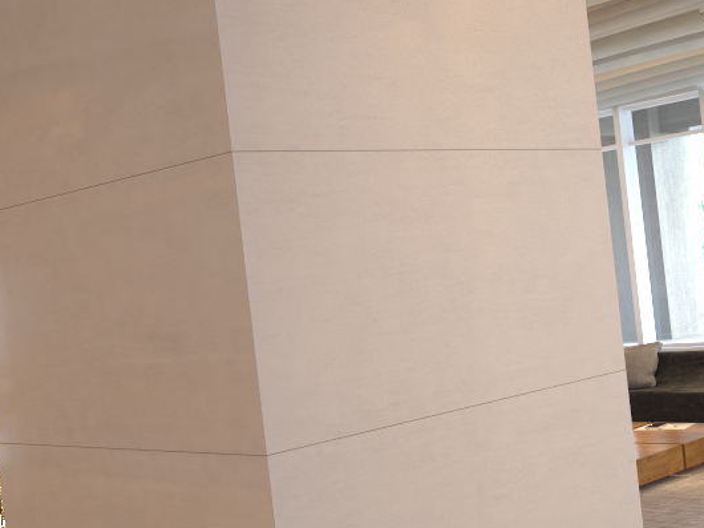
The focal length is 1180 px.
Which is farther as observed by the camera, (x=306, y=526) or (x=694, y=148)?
(x=694, y=148)

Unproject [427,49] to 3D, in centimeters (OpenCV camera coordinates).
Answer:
(18, -51, 284)

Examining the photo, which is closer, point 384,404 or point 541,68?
point 384,404

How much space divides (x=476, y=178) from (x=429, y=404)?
1.90 ft

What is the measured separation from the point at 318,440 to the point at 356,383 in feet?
0.53

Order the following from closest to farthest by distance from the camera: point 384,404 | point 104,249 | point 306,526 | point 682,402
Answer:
point 306,526
point 384,404
point 104,249
point 682,402

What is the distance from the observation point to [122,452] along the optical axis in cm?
287

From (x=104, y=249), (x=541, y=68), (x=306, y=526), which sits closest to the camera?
(x=306, y=526)

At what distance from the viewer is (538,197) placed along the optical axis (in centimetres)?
307

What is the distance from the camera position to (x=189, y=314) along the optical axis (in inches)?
103

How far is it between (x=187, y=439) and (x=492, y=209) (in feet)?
3.05

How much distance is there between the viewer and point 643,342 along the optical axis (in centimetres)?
1565

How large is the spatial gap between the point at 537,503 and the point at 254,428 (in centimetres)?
88

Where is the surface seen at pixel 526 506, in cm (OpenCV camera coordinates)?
(44, 61, 294)

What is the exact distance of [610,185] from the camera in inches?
636

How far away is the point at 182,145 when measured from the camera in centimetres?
258

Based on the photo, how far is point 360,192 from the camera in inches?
105

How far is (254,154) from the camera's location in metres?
2.49

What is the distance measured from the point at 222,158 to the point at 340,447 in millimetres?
665

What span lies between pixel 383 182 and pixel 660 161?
13446mm

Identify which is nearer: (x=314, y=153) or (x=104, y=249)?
(x=314, y=153)

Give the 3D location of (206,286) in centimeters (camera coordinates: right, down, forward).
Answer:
(-31, 5, 256)

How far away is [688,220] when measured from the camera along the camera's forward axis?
15213 mm
